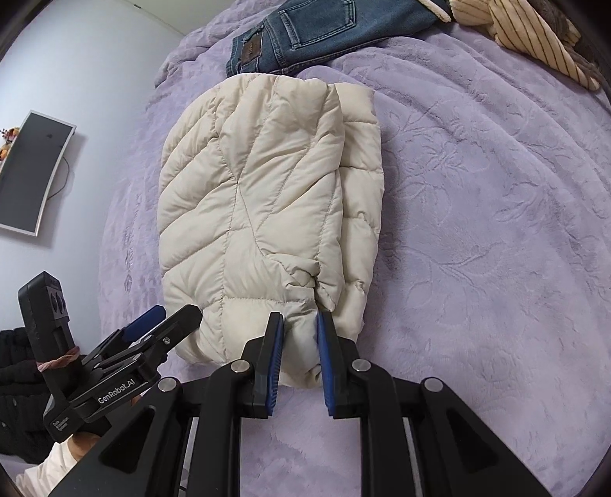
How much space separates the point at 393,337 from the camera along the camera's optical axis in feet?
0.57

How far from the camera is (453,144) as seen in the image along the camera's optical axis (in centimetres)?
17.8

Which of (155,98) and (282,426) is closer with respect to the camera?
(282,426)

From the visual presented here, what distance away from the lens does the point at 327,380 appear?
0.08 metres

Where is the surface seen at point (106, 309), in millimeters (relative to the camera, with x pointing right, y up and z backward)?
(-569, -166, -499)

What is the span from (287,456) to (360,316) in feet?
0.61

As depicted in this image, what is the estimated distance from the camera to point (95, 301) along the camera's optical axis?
22.42 inches

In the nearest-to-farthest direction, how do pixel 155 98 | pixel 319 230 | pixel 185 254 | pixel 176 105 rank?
pixel 319 230 < pixel 185 254 < pixel 176 105 < pixel 155 98

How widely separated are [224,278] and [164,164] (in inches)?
6.58

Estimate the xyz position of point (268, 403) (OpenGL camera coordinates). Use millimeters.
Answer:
(-11, -48, -64)

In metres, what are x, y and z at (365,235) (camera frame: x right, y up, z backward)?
(0.040, 0.009, -0.158)

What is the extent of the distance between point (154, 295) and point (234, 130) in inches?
12.86

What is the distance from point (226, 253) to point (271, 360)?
10.0cm

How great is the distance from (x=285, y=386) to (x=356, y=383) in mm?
167

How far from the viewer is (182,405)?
2.37 inches

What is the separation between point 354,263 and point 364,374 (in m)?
0.09

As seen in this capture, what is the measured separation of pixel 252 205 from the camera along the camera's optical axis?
16.8 centimetres

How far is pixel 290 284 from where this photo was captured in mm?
137

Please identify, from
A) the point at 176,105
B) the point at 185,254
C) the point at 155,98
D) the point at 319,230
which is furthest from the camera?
the point at 155,98

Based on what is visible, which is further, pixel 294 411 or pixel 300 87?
pixel 294 411

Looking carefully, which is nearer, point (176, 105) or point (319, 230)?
point (319, 230)

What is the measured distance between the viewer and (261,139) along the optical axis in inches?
6.63

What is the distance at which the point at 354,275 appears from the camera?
154 mm
